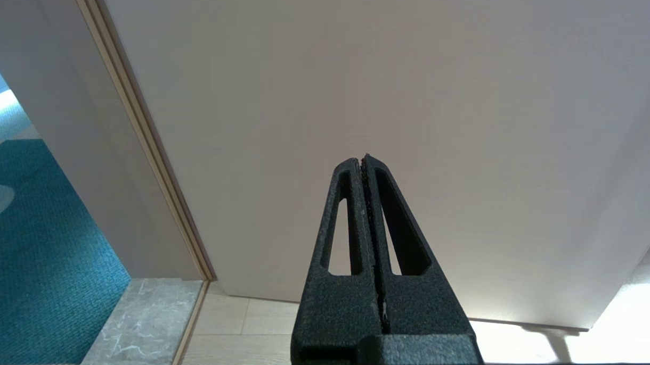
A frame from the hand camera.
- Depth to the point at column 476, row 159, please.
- 0.59 m.
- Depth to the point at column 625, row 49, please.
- 0.46 m.
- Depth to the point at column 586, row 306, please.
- 0.77 m.
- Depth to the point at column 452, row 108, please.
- 0.55 m.
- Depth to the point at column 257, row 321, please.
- 0.90 m.
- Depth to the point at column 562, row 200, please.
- 0.62 m.
